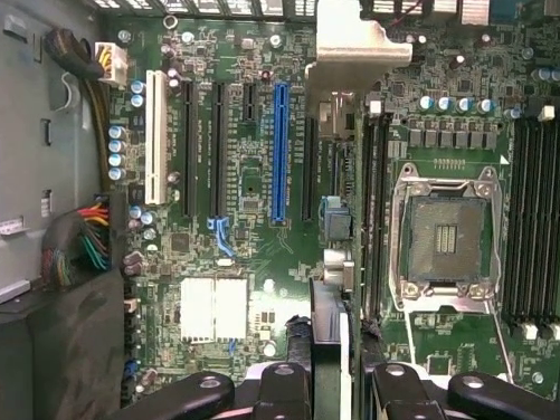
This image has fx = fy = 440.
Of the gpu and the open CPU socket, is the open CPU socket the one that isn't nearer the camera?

yes

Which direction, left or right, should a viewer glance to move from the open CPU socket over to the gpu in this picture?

left

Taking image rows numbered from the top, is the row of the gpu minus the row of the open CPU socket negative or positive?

positive

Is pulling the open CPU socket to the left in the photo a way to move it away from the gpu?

no

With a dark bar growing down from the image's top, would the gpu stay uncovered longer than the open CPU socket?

yes

